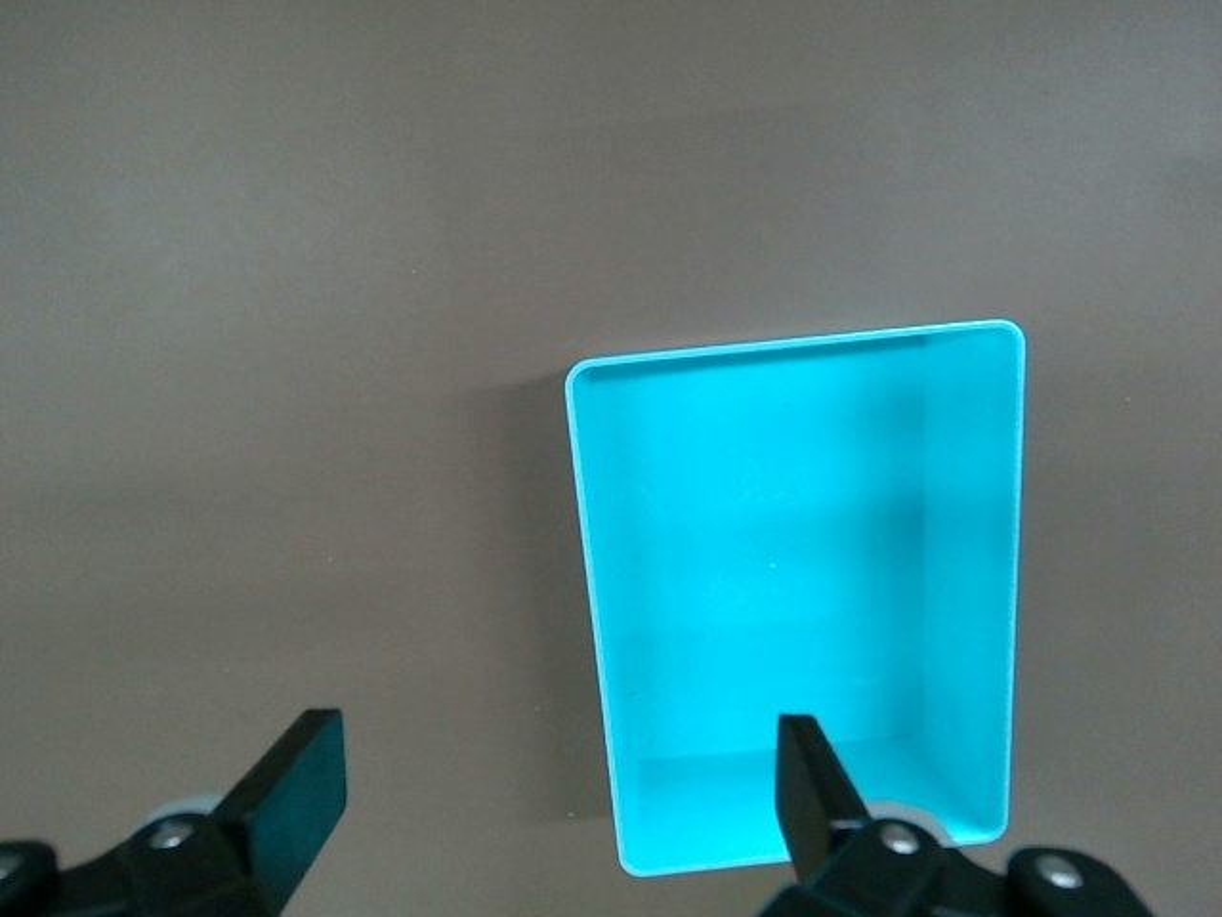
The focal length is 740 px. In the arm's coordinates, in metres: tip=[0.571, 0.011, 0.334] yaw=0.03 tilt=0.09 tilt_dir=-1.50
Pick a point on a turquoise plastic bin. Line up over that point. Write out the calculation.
Turquoise plastic bin: at (799, 505)
Going straight down, the gripper lands at: (589, 484)
Error right in the picture: about 0.140 m
Error up in the picture: about -0.040 m
Picture right, in the arm's axes = (cos(yaw), sin(yaw)) = (cos(0.03), sin(0.03)) = (1.000, 0.030)
Picture up, in the arm's axes = (-sin(yaw), cos(yaw)) = (-0.030, 1.000)
Move = error right * picture right + error up * picture up = 0.140 * (1.000, 0.030) + (-0.040) * (-0.030, 1.000) = (0.141, -0.036) m
Goal = tip + move = (0.571, 0.011) + (0.141, -0.036) = (0.712, -0.025) m
Length of the move = sqrt(0.141^2 + (-0.036)^2) = 0.146 m
Lined up to begin with (within 0.02 m)? 0.146 >= 0.02, so no
